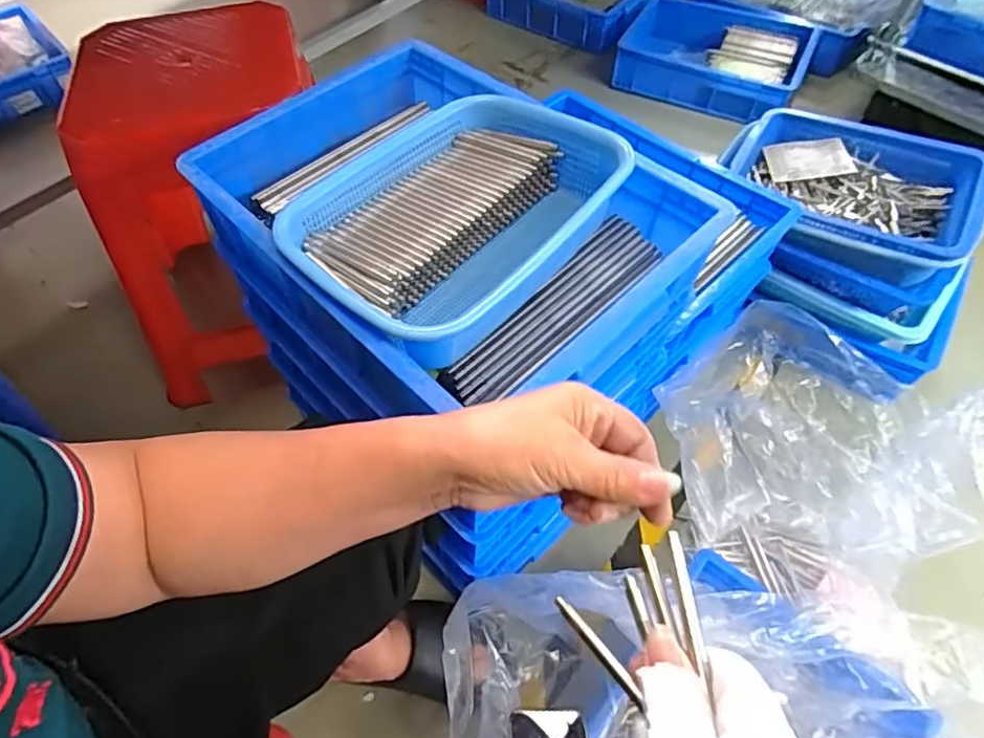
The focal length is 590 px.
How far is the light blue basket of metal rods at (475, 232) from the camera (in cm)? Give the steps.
Edge pixels: (548, 107), (345, 310)
Real span ≈ 25.1 cm
Span in the image = √((548 - 345)² + (310 - 107)²) = 287 px
Distance = focal length × real span / span in the image = 590 × 25.1 / 287 = 51.6 cm
